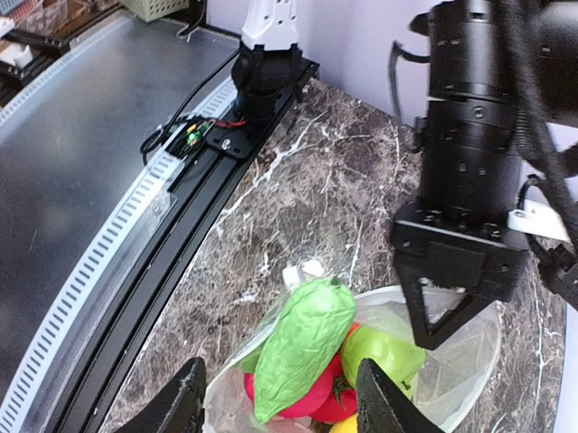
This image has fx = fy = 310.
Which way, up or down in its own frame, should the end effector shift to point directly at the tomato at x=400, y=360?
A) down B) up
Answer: A
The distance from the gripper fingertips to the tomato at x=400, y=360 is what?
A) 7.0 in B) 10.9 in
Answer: A
